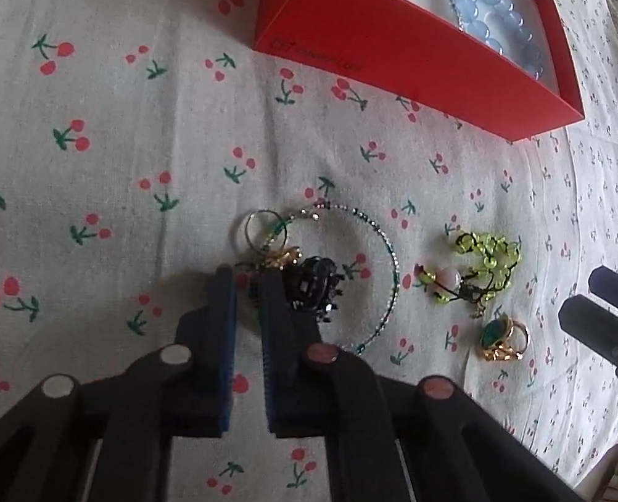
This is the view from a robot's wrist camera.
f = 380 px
checking depth order, the point at [39, 205] or the point at [287, 197] nearer the camera?
Answer:
the point at [39, 205]
what depth is the point at [223, 162] at
Answer:
~124 millimetres
Please report the distance between the lens and the point at [228, 151].
Answer:
~125 millimetres
Of the point at [250, 217] and the point at [139, 237], which lies nearer to the camera?
Answer:
the point at [139, 237]
